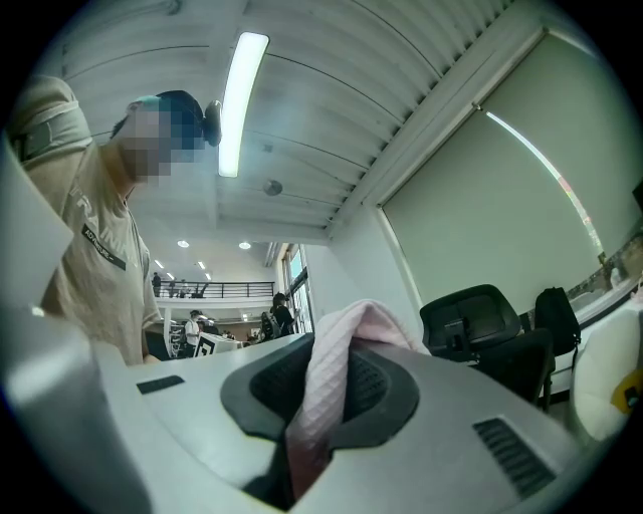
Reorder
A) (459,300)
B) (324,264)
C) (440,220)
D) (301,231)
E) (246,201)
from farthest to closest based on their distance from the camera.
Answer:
(324,264) → (301,231) → (246,201) → (440,220) → (459,300)

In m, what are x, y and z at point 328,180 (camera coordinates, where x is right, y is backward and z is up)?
(0.076, -1.935, 1.041)

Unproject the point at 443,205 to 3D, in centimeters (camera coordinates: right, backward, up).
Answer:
(127.5, -130.7, 54.2)

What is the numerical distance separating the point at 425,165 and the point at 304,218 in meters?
1.949

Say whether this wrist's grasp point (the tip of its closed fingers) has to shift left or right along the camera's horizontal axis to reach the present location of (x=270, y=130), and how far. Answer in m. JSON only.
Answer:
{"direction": "left", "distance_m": 0.506}

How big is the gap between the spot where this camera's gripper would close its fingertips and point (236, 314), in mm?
6100

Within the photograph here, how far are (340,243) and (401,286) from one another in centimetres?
133.8

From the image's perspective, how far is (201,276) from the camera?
4.547 metres

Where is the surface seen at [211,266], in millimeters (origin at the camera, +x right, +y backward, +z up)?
(-3684, -4391, -329)

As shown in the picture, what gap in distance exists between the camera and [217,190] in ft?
5.431

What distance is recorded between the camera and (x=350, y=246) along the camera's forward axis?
2374 mm

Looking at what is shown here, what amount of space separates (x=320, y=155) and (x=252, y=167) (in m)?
0.810

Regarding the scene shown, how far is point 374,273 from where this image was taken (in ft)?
6.283

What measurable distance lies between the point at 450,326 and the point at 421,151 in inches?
73.96

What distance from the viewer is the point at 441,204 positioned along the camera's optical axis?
132.6cm

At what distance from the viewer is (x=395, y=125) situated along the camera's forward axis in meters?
1.337

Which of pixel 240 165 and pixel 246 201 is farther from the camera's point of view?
pixel 246 201

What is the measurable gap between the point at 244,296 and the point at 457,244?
571.2cm

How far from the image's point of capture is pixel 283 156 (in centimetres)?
150.5

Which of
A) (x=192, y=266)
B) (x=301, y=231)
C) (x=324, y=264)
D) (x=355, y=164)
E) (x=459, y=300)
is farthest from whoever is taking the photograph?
(x=192, y=266)

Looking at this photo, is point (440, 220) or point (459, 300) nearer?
point (459, 300)

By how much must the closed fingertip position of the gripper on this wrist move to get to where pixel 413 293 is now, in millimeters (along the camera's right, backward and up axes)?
(1009, -1398, -355)

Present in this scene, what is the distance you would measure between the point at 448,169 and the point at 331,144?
4.320 ft

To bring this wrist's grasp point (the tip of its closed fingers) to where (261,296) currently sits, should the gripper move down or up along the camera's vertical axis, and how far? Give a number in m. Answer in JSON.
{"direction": "down", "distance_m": 1.337}

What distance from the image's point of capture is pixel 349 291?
2.356 m

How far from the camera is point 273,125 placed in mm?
1181
